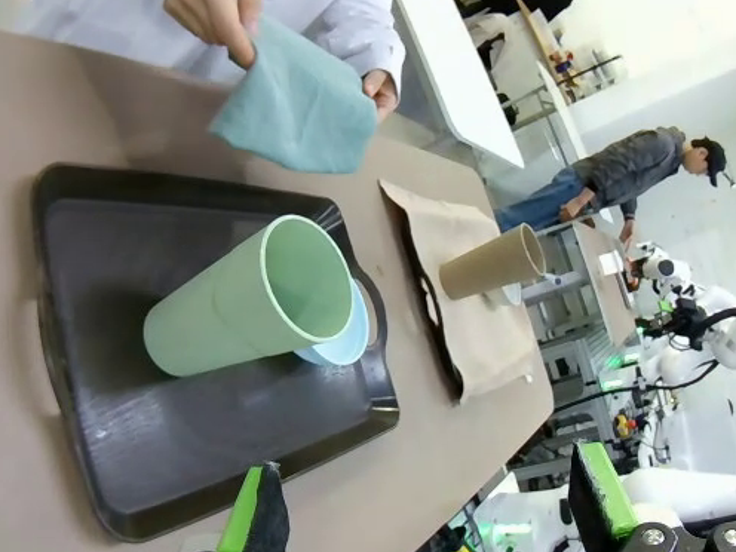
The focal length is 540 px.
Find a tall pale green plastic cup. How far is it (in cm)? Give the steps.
Location: (238, 313)
Edge pixels: (217, 262), (278, 353)
Span in pixels = √((278 − 217)² + (353 − 262)²) = 110 px
Physical span ≈ 7.1 cm
Depth = focal length × physical span ÷ span in pixels = 540 × 7.1 ÷ 110 = 34.9 cm
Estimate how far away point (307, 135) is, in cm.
47.1
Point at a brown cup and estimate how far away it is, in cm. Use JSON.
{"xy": [512, 257], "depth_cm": 80.0}
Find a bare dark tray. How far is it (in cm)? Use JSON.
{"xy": [166, 445], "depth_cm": 38.7}
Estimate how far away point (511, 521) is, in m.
1.017
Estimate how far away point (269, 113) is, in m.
0.428
